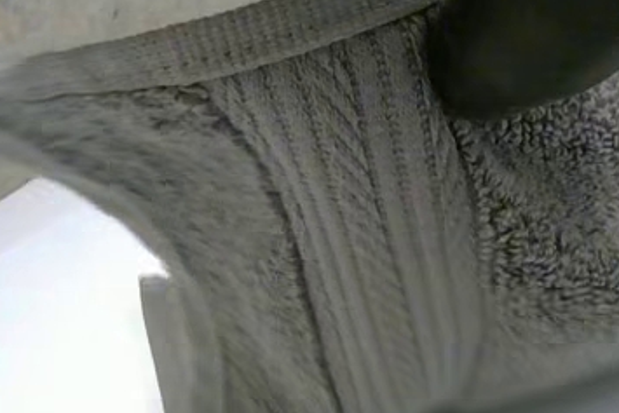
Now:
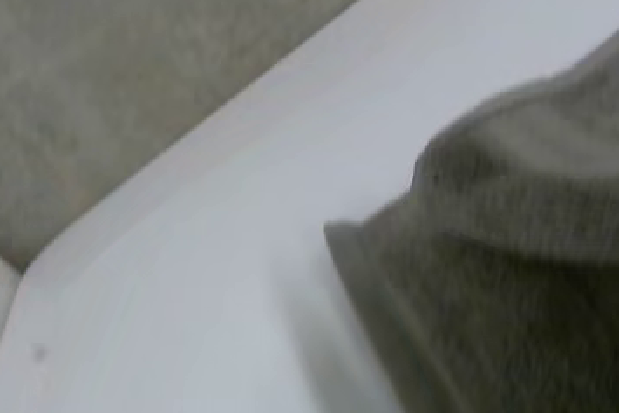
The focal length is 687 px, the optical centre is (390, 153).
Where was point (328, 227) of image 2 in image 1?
[143, 280]
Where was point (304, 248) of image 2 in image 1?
[125, 294]
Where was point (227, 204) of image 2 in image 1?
[69, 250]
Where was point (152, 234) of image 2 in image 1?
out of view
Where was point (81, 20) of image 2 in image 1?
out of view
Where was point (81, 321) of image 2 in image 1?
out of view
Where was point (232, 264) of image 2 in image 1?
[67, 303]
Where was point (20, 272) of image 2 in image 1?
out of view
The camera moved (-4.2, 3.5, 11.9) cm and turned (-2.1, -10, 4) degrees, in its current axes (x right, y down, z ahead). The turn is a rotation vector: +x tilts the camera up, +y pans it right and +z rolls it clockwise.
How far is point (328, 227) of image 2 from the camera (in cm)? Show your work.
Same point in image 1: (143, 280)
Lens distortion: small
Corrected for the turn = (143, 280) rotated by (2.1, 10, -4) degrees = (281, 261)
Disparity in x = 281 - 328 = -47 px
Pixels from centre = 281 - 390 = -109 px
Depth = (focal length × move right - pixels from centre × move ahead) / disparity = (687 × (-4.2) - (-109) × 11.9) / (-47) = (-2885.4 - (-1297.1)) / (-47) = -1588.3 / (-47) = 33.8 cm
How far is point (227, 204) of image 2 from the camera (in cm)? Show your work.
Same point in image 1: (69, 250)
Lens distortion: small
Corrected for the turn = (69, 250) rotated by (2.1, 10, -4) degrees = (212, 236)
Disparity in y = 236 - 204 = 32 px
Pixels from centre = 236 - 153 = 83 px
Depth = (focal length × move down - pixels from centre × move ahead) / disparity = (687 × 3.5 - 83 × 11.9) / 32 = (2404.5 - 987.7) / 32 = 1416.8 / 32 = 44.3 cm
